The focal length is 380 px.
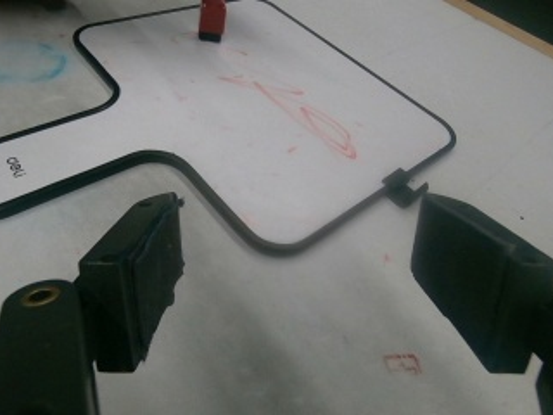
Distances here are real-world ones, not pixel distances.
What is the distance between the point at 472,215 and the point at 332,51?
8.82 inches

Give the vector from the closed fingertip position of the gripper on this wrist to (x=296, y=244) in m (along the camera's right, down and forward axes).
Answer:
(0.002, 0.009, 0.048)

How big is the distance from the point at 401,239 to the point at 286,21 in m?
0.203

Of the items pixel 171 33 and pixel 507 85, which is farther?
pixel 507 85

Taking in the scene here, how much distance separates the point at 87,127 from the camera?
0.181 m

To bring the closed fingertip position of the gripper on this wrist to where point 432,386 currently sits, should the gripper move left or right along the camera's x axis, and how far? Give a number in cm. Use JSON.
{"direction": "right", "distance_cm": 5.1}

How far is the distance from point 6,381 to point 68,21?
10.40 inches

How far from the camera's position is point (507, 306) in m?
0.072

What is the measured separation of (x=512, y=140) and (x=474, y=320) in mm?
217

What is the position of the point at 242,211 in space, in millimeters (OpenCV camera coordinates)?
(-15, 2, 166)

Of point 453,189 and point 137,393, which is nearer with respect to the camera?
point 137,393

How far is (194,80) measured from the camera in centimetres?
22.0

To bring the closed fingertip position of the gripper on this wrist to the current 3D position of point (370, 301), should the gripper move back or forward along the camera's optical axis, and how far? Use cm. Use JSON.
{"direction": "forward", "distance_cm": 4.2}

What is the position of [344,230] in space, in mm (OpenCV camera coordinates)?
(32, 11, 175)

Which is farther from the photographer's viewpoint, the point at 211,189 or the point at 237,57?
the point at 237,57

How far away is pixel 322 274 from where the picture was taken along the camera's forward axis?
0.520 feet

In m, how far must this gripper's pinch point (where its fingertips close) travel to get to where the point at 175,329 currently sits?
0.059

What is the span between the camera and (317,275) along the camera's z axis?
0.157m

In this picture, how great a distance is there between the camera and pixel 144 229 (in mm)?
79

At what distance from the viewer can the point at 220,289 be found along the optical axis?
145 millimetres

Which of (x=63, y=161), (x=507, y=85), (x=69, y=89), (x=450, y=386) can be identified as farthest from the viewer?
(x=507, y=85)

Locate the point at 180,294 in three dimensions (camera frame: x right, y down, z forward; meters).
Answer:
(-0.036, 0.033, 0.141)

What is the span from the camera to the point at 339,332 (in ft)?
0.471

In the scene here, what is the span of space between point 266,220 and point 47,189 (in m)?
0.093

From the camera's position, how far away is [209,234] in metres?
0.160

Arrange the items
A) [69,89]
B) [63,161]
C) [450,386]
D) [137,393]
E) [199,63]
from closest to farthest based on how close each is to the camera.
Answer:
[137,393] → [450,386] → [63,161] → [69,89] → [199,63]

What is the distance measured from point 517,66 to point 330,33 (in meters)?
0.166
